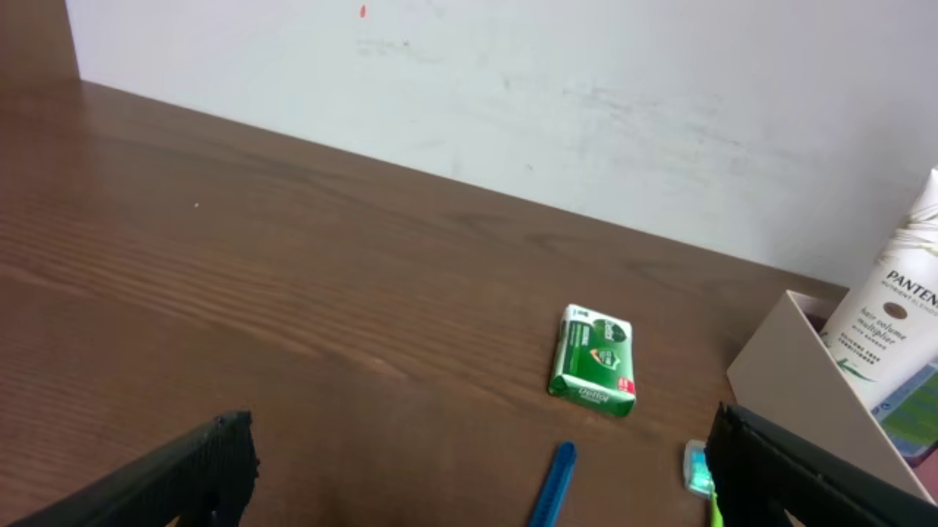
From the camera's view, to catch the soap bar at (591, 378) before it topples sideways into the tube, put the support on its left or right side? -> right
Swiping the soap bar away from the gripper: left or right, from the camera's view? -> right
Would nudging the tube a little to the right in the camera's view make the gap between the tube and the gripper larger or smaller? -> larger
